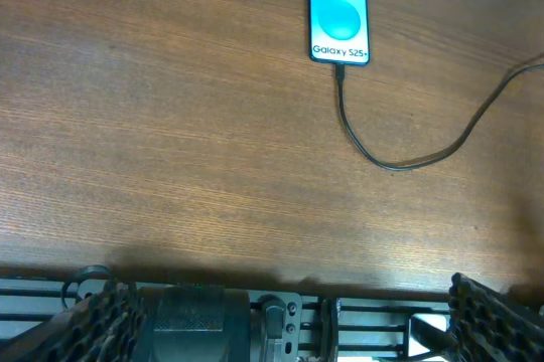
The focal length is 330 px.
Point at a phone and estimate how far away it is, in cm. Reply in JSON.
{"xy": [340, 28], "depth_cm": 39.5}
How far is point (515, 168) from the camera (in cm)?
44.8
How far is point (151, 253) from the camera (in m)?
0.323
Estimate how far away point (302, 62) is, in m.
0.387
